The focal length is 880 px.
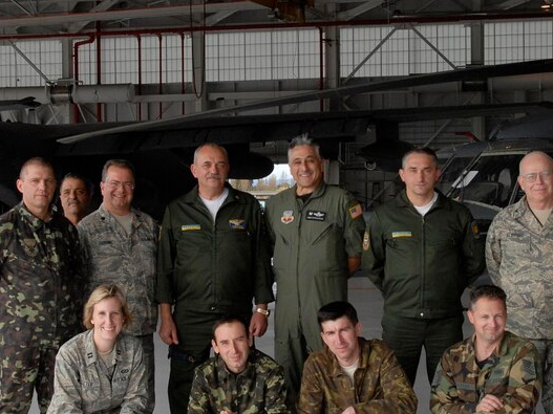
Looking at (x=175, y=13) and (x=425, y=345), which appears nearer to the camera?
(x=425, y=345)

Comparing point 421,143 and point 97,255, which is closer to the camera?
point 97,255

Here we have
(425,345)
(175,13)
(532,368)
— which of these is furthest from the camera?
(175,13)

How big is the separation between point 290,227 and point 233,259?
34 cm

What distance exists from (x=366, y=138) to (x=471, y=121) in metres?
15.6

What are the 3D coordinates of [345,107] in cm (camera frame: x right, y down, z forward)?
(217, -312, 2776)

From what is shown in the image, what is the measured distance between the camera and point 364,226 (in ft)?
15.0

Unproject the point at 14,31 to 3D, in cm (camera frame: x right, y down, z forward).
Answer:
(-884, -590, 2991)

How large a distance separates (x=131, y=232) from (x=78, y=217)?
695 millimetres

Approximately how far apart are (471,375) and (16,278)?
2102mm

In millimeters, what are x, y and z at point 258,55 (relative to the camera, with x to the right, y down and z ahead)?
(-581, -4967, 28948)

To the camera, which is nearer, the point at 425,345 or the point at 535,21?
the point at 425,345

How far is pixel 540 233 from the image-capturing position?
4.23 metres

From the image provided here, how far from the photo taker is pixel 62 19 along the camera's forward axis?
20.6 m

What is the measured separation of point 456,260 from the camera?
4.47m

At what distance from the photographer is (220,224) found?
457cm

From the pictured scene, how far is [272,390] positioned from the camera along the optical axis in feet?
13.1

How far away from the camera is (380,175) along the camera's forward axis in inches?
1178

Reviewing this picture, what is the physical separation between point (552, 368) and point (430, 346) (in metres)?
0.63

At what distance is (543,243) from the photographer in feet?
13.9

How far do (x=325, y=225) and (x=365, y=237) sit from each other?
224 millimetres

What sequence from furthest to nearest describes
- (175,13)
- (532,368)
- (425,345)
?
(175,13), (425,345), (532,368)

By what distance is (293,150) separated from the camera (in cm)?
461
